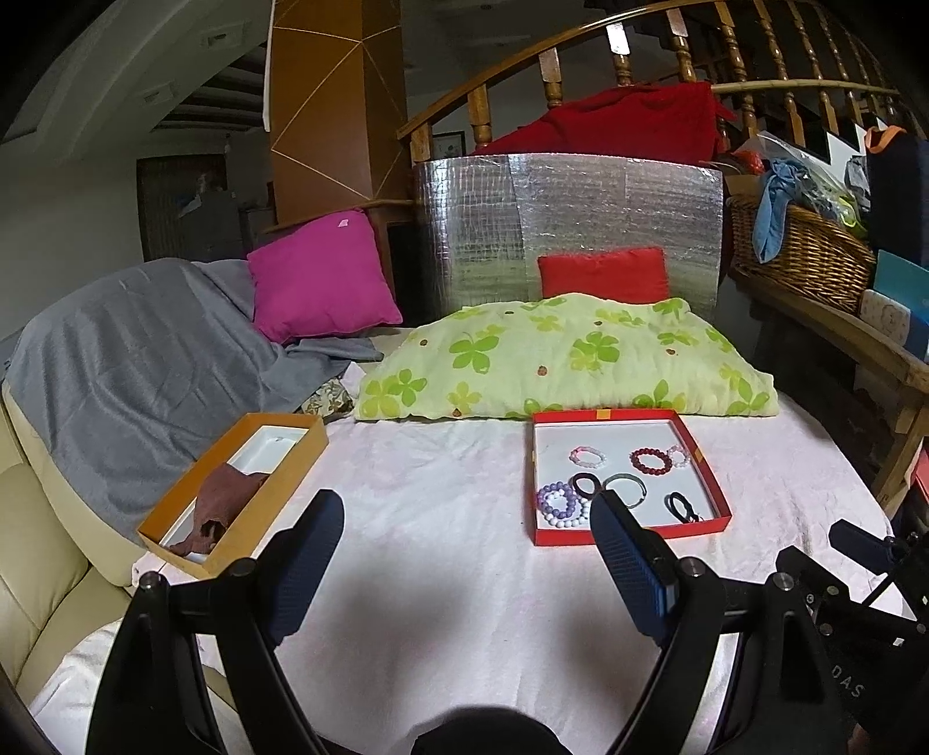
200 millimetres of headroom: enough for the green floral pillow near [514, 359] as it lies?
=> yes
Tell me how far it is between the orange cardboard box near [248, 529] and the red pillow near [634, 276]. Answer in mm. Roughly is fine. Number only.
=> 1154
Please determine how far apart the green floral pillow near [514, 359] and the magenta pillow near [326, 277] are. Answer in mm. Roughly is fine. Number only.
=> 538
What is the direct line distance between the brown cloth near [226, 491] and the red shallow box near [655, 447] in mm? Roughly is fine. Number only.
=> 686
